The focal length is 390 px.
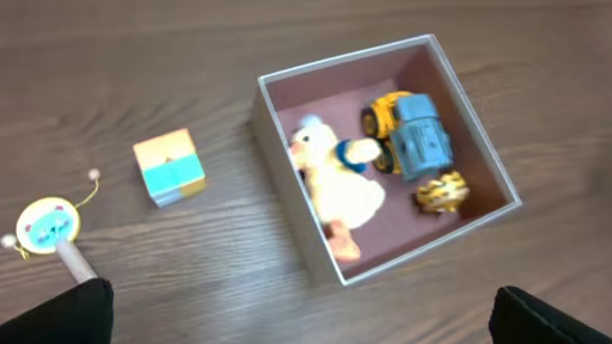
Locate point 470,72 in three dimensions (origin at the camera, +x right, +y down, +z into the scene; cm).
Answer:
(21.7, -13.2, 50.8)

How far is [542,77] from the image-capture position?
1.748 ft

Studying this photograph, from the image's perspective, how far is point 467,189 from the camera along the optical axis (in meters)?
0.413

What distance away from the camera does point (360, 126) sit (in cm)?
45.1

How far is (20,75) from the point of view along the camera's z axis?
0.382 metres

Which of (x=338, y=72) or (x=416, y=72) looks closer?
(x=338, y=72)

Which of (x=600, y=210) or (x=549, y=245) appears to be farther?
(x=600, y=210)

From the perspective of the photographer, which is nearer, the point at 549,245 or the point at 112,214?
the point at 112,214

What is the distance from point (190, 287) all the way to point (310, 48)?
299 mm

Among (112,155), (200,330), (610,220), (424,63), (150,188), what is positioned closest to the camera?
(150,188)

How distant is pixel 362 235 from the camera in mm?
414

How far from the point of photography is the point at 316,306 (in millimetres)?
384

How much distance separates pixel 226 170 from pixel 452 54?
33.5 cm

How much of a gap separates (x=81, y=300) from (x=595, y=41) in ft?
2.396

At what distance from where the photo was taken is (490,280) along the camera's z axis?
1.415ft

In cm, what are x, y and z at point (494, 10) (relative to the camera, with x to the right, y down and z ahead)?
(27.2, -23.4, 55.0)

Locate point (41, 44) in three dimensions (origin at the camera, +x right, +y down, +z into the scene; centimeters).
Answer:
(-27.5, -13.2, 39.6)

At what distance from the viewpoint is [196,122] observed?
16.12 inches

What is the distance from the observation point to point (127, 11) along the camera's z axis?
1.402ft

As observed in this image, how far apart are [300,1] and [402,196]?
0.890ft

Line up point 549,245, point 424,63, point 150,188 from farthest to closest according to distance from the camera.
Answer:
1. point 549,245
2. point 424,63
3. point 150,188

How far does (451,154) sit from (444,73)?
0.275ft

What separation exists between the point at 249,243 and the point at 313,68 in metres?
0.181
